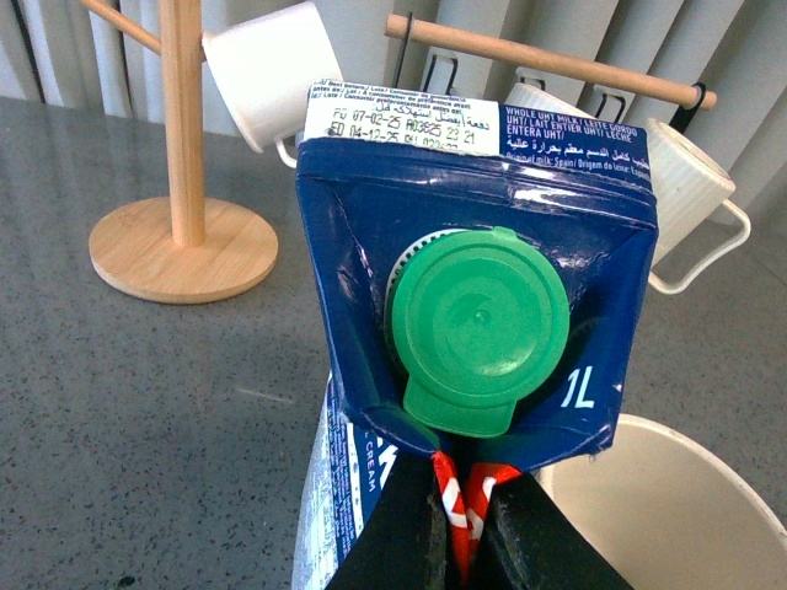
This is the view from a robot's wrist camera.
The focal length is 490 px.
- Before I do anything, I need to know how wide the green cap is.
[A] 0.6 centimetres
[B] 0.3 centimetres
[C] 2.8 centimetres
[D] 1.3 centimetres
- [C] 2.8 centimetres
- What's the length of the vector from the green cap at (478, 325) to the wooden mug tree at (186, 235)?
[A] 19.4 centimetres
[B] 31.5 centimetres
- [B] 31.5 centimetres
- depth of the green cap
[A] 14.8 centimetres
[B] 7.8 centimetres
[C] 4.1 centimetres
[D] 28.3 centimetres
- [B] 7.8 centimetres
